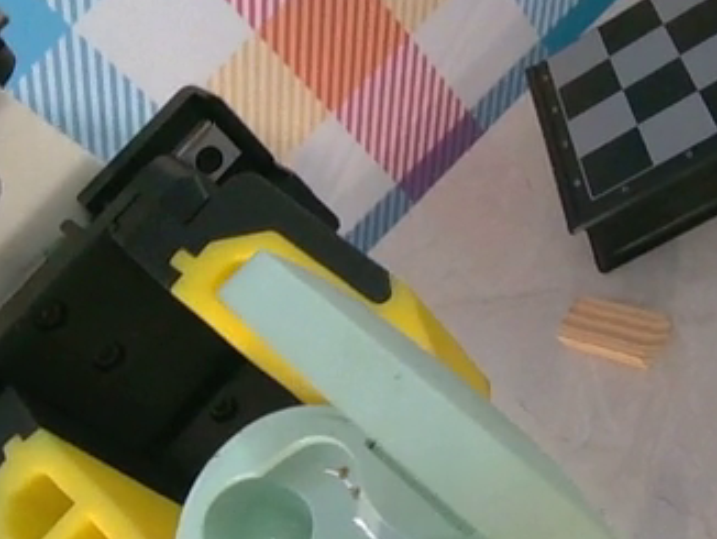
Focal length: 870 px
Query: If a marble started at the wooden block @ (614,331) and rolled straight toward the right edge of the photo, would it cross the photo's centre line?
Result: No.
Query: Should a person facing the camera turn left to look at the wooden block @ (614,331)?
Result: Yes.
